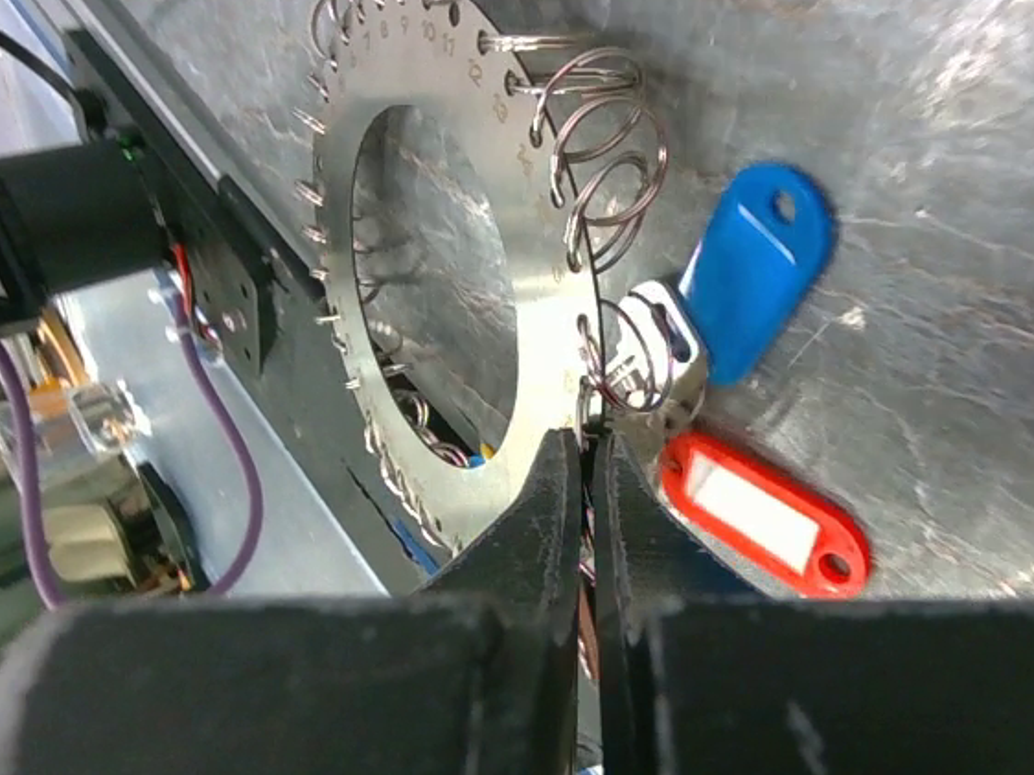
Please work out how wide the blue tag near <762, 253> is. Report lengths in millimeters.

21

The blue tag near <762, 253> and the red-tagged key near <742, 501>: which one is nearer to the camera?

blue tag

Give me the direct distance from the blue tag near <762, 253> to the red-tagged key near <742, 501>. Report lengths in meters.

0.057

